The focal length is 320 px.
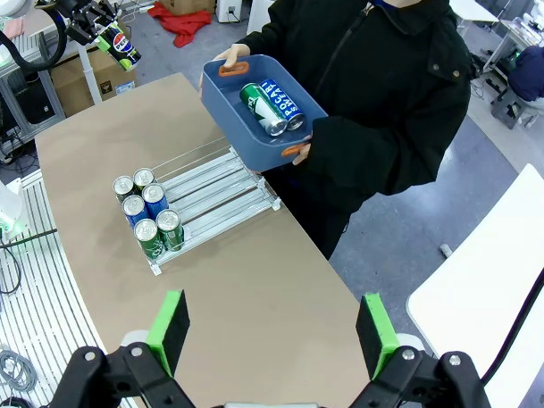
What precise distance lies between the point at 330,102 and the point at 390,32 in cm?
21.9

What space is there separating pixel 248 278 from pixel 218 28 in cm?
273.3

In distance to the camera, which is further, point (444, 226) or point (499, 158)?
point (499, 158)

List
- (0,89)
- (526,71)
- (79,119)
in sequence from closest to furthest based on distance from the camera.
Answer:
(79,119) < (0,89) < (526,71)

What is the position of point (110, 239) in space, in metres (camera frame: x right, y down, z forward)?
(-0.423, 0.092, 0.766)

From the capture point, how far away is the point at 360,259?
183.4 centimetres

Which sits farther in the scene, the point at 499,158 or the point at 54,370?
the point at 499,158

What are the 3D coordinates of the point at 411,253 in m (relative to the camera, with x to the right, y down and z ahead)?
(0.886, 0.308, 1.898)

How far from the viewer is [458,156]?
2.43 m

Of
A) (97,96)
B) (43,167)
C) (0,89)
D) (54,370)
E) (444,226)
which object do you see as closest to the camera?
(54,370)

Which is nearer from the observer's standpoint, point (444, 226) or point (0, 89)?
point (0, 89)

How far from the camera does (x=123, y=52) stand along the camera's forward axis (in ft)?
1.91

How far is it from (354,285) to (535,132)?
3.45 meters

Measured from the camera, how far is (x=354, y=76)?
64.6 cm

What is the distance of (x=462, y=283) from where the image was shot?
86.1 centimetres

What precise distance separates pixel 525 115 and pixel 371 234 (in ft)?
9.48

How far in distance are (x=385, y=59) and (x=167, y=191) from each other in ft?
2.10

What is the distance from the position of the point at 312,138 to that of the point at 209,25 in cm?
273.5

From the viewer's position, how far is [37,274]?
797 mm

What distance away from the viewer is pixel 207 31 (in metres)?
2.67

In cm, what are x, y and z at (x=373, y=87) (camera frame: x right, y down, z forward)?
(21.6, -24.7, 63.1)

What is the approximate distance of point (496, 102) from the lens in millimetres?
2913

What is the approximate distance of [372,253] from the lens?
6.106ft
